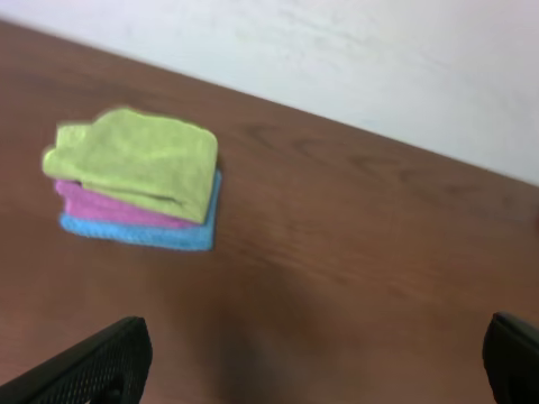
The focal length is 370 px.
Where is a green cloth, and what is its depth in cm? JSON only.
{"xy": [139, 157], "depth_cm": 38.6}
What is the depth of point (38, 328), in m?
0.34
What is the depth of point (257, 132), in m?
0.61
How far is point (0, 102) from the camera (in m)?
0.48
